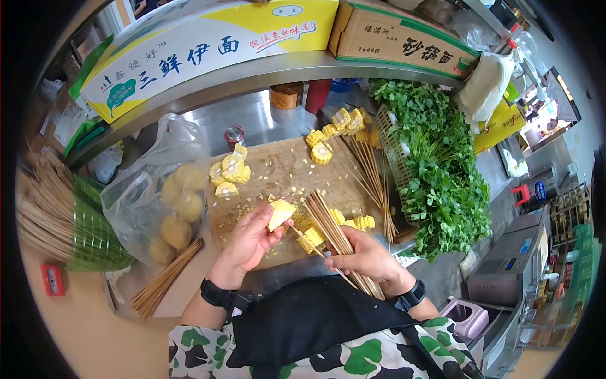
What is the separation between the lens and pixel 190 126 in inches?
12.77

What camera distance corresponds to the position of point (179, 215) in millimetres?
392

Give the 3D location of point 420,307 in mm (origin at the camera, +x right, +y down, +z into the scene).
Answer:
(187, 192, 251)

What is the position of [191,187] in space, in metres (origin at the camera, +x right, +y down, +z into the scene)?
(-0.288, -0.017, 0.407)

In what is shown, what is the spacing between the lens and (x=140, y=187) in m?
0.336

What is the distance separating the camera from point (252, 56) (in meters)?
0.291

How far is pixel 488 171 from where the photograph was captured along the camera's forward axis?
0.791 metres

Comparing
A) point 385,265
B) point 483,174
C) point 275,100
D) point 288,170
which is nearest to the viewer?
point 385,265

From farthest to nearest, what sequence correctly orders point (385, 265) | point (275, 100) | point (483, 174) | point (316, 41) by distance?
point (483, 174) → point (275, 100) → point (316, 41) → point (385, 265)

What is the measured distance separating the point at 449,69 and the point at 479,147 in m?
0.404

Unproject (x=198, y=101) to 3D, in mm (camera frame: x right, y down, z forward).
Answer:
(-231, -191, 318)

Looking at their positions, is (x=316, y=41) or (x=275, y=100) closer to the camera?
(x=316, y=41)

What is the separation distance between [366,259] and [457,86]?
70.3 centimetres

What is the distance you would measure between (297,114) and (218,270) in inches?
22.49

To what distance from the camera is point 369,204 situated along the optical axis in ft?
1.775

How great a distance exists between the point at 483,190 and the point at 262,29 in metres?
0.748

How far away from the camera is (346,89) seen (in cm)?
70.3

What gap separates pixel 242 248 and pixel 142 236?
0.310m

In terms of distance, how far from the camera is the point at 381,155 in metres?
0.567

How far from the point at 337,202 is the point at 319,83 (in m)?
0.355

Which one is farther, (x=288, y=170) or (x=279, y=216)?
(x=288, y=170)

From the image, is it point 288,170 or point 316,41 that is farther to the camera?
point 288,170

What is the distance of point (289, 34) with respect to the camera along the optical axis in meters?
0.271
